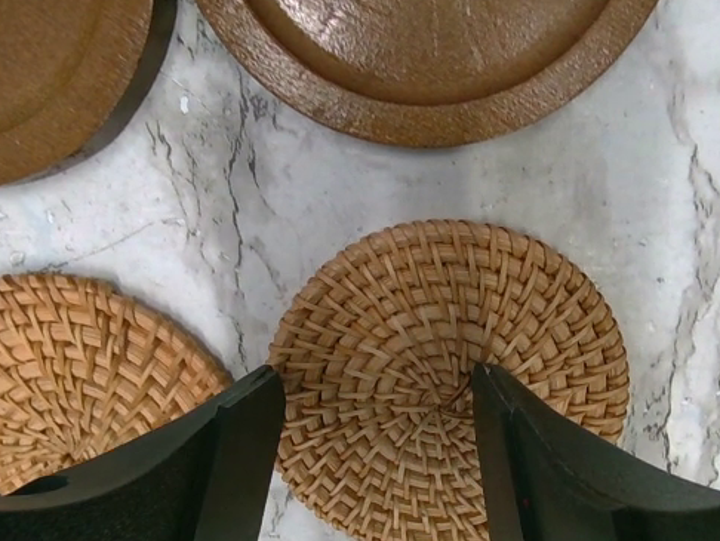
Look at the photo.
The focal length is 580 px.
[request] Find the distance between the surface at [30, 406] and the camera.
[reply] Roughly 16.3 centimetres
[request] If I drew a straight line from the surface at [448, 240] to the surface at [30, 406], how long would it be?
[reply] Roughly 12.2 centimetres
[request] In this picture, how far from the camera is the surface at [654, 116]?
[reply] Roughly 13.6 centimetres
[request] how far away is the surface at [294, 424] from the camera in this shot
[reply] Roughly 15.4 centimetres
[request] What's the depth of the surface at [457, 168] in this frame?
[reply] Roughly 14.3 centimetres
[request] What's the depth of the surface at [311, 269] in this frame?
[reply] Roughly 15.2 centimetres
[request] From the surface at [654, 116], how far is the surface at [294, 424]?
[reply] Roughly 11.9 centimetres
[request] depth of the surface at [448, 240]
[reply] Roughly 14.1 centimetres
